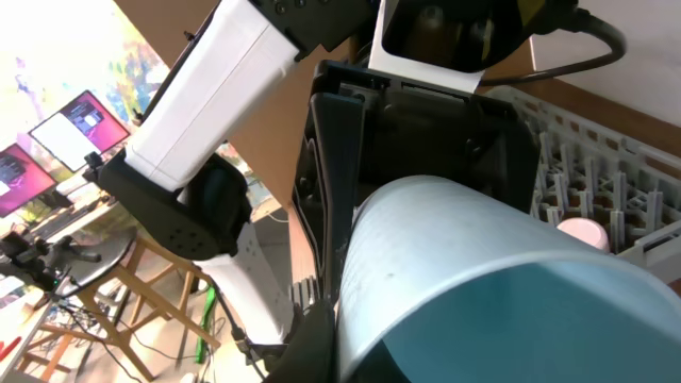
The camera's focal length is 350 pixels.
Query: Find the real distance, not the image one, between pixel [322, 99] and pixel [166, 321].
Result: approximately 2.67 m
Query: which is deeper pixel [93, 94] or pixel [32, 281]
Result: pixel [93, 94]
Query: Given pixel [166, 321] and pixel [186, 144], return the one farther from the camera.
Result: pixel [166, 321]
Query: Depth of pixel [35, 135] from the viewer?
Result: approximately 2.14 m
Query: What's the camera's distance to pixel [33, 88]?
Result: approximately 2.05 m
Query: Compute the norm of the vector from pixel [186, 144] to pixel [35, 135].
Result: approximately 2.58 m
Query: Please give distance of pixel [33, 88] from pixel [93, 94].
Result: approximately 0.32 m
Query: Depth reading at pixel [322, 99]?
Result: approximately 0.14 m
